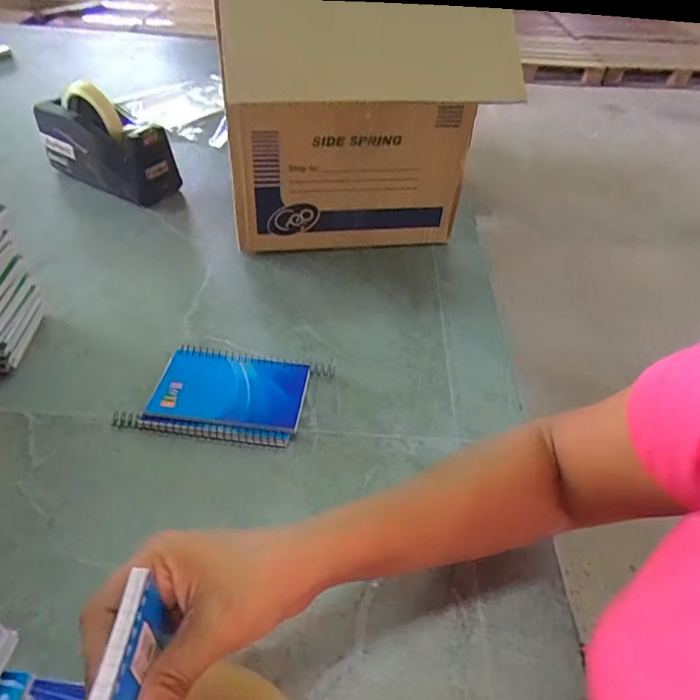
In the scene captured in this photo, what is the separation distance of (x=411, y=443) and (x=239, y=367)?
0.576 ft

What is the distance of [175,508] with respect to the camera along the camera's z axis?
1.351 ft

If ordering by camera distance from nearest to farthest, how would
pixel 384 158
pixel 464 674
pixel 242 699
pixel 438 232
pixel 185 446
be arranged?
pixel 242 699 → pixel 464 674 → pixel 185 446 → pixel 384 158 → pixel 438 232

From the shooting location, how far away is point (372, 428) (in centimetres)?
47.1

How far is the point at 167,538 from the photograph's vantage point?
0.247m

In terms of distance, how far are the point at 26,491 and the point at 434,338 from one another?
15.47 inches

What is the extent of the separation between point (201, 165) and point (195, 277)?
0.933ft

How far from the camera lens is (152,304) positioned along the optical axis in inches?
22.81

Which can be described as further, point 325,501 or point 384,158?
point 384,158

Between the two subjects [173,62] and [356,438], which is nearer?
[356,438]

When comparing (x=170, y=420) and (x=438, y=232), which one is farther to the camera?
(x=438, y=232)

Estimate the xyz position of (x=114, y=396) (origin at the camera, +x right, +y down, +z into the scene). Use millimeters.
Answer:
(-219, 43, 489)

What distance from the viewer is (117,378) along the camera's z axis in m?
0.505

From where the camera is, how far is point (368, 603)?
356 mm

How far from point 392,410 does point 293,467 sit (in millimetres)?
108

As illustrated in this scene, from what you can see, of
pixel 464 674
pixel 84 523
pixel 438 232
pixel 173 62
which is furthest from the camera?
pixel 173 62

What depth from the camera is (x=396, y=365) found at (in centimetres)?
53.5

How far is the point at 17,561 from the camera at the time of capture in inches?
14.46

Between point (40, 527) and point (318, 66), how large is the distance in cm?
39.4

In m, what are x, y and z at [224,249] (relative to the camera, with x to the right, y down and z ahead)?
(-0.160, -0.128, 0.671)

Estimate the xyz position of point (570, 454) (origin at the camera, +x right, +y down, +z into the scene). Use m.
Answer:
(0.142, 0.067, 0.339)

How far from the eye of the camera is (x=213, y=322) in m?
0.560

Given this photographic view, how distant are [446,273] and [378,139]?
0.177 metres
